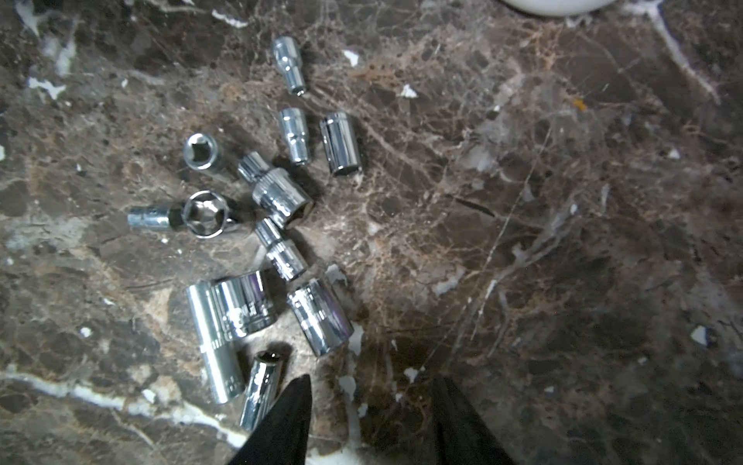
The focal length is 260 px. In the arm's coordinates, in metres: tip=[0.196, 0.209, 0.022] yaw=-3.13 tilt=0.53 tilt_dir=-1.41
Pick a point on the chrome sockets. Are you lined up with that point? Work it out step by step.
Chrome sockets: pixel (281, 197)
Spot straight below the gripper: (372, 370)
Error right in the picture ≈ -0.033 m
Error up in the picture ≈ 0.064 m
Picture right, in the arm's axes = (cos(yaw), sin(yaw)) = (cos(-3.13), sin(-3.13)) = (-1.000, -0.012)
Picture up, in the arm's axes = (-sin(yaw), cos(yaw)) = (0.012, -1.000)
Move = error right × picture right + error up × picture up = -0.033 × (-1.000, -0.012) + 0.064 × (0.012, -1.000) = (0.034, -0.064) m
Goal = tip + move = (0.196, 0.209) + (0.034, -0.064) = (0.230, 0.145) m
Distance to move = √(0.034² + (-0.064)²) = 0.072 m
Lined up (within 0.02 m)? 0.072 ≥ 0.02, so no
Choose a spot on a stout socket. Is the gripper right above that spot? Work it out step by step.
Stout socket: pixel (320, 318)
Spot straight below the gripper: (372, 370)
Error right in the picture ≈ -0.018 m
Error up in the picture ≈ 0.023 m
Picture right, in the arm's axes = (cos(yaw), sin(yaw)) = (cos(-3.13), sin(-3.13)) = (-1.000, -0.012)
Picture up, in the arm's axes = (-sin(yaw), cos(yaw)) = (0.012, -1.000)
Move = error right × picture right + error up × picture up = -0.018 × (-1.000, -0.012) + 0.023 × (0.012, -1.000) = (0.018, -0.023) m
Goal = tip + move = (0.196, 0.209) + (0.018, -0.023) = (0.214, 0.186) m
Distance to move = √(0.018² + (-0.023)²) = 0.029 m
Lined up (within 0.02 m)? 0.029 ≥ 0.02, so no
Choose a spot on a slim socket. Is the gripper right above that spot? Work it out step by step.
Slim socket: pixel (259, 390)
Spot straight below the gripper: (372, 370)
Error right in the picture ≈ -0.043 m
Error up in the picture ≈ -0.005 m
Picture right, in the arm's axes = (cos(yaw), sin(yaw)) = (cos(-3.13), sin(-3.13)) = (-1.000, -0.012)
Picture up, in the arm's axes = (-sin(yaw), cos(yaw)) = (0.012, -1.000)
Move = error right × picture right + error up × picture up = -0.043 × (-1.000, -0.012) + (-0.005) × (0.012, -1.000) = (0.043, 0.006) m
Goal = tip + move = (0.196, 0.209) + (0.043, 0.006) = (0.239, 0.215) m
Distance to move = √(0.043² + 0.006²) = 0.043 m
Lined up (within 0.02 m)? 0.043 ≥ 0.02, so no
